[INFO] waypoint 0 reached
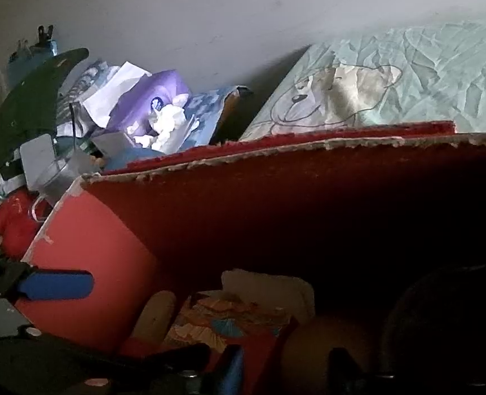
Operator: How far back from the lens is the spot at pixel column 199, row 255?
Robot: 29.3 cm
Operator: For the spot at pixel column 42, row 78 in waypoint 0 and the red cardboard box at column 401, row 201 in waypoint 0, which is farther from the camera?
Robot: the spot at pixel column 42, row 78 in waypoint 0
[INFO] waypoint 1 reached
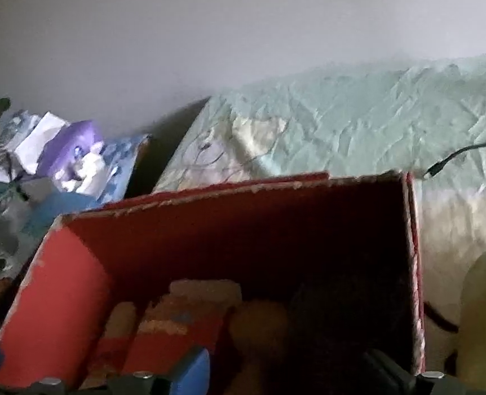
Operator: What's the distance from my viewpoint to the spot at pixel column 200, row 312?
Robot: 33.4 cm
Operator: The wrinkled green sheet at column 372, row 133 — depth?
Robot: 51.2 cm
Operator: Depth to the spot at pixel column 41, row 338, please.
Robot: 31.1 cm
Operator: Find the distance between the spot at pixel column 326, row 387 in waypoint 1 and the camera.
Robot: 25.0 cm
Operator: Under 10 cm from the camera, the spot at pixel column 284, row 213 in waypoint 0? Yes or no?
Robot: no
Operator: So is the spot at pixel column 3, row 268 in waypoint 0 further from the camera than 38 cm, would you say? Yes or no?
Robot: no
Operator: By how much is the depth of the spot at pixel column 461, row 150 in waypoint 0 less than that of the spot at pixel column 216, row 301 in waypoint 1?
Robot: 21.1 cm
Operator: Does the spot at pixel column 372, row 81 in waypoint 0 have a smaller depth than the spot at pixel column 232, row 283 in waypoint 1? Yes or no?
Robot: no
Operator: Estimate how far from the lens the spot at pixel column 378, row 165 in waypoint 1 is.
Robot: 46.4 cm
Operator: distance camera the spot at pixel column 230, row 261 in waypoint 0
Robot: 27.9 cm
